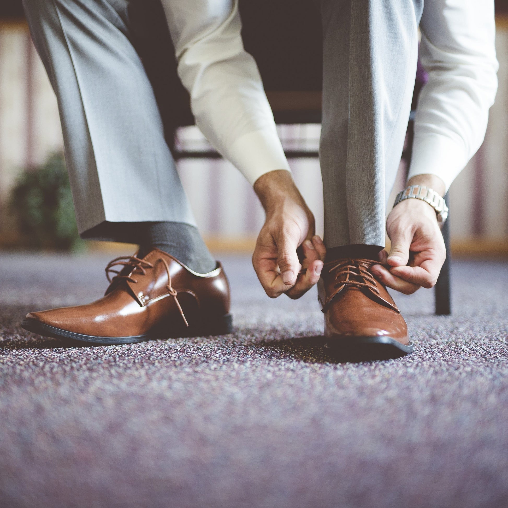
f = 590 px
<question>Please determine how far apart the shirt cuff at 257,154 and the brown leather dress shoe at 145,305 are.
A: 1.151 m B: 0.552 m C: 2.398 m D: 0.265 m</question>
<answer>D</answer>
<question>In this picture, how far from the camera is the tied shoelace bow at 142,271?
A: 0.818 m B: 1.683 m C: 0.398 m</question>
<answer>A</answer>
<question>Please estimate how far the surface at 77,90 lies from the tied shoelace bow at 142,271.
A: 0.278 m B: 1.133 m C: 0.562 m D: 2.285 m</question>
<answer>A</answer>
<question>camera to the brown leather dress shoe at 145,305 distance pls
A: 0.103 m B: 0.205 m C: 0.804 m D: 0.405 m</question>
<answer>C</answer>
<question>Please report the distance between the lens and the wristwatch.
A: 0.525 m B: 0.831 m C: 0.332 m D: 1.315 m</question>
<answer>B</answer>
<question>Now find how far the wristwatch at 426,198 is from the surface at 409,216.
A: 0.094 m B: 0.047 m</question>
<answer>B</answer>
